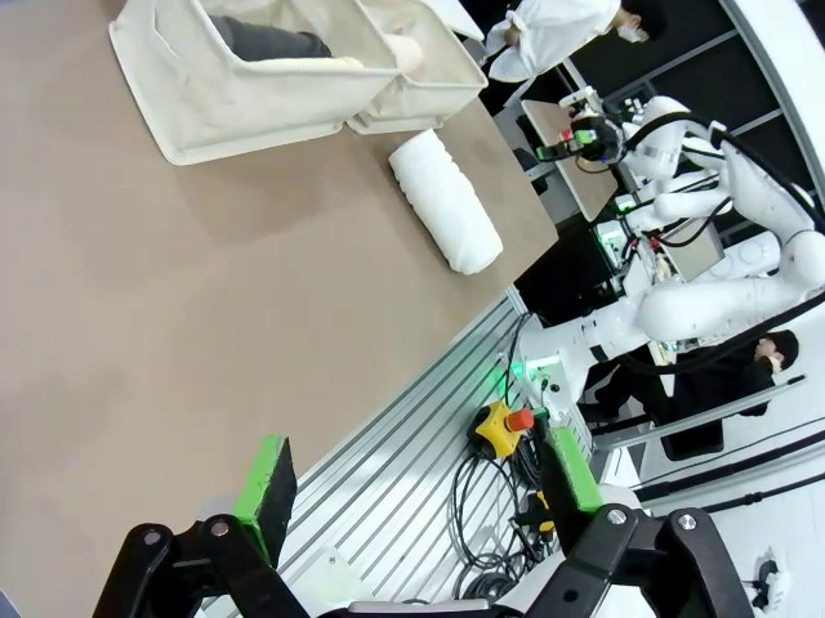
From the image, the width of the white towel @ column 445, row 200 is estimated at 3.5 in.
The camera sees the white towel @ column 445, row 200 at a depth of 24.8 in.
The maximum extent of the white towel @ column 445, row 200 is roughly 8.1 in.
